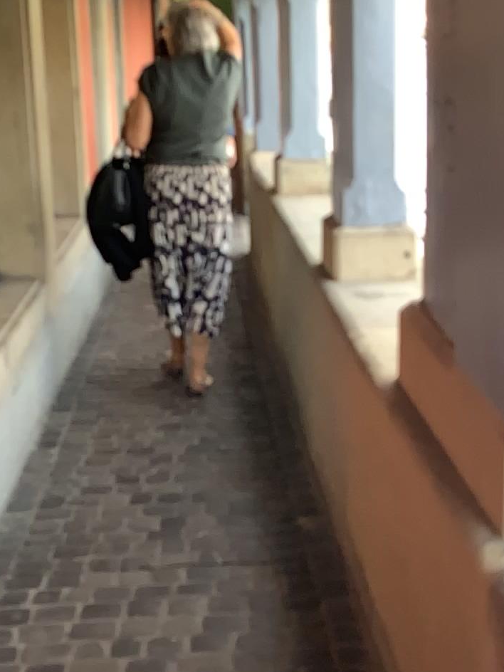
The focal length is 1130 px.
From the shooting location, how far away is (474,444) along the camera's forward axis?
1.91 metres

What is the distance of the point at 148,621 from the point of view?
9.60 feet

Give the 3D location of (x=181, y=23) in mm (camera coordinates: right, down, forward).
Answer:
(-285, -1251, 4476)

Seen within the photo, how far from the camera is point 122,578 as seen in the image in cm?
316

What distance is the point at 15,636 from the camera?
112 inches

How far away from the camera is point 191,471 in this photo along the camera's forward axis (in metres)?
3.97

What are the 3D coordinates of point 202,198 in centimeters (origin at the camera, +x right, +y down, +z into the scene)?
(-21, -56, 464)

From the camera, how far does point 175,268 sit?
184 inches

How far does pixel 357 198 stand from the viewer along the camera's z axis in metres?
3.79

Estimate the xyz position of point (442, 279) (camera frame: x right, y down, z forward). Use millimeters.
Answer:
(332, -99, 1959)

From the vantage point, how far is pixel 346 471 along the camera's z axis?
10.0 ft

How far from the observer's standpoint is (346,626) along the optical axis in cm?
287
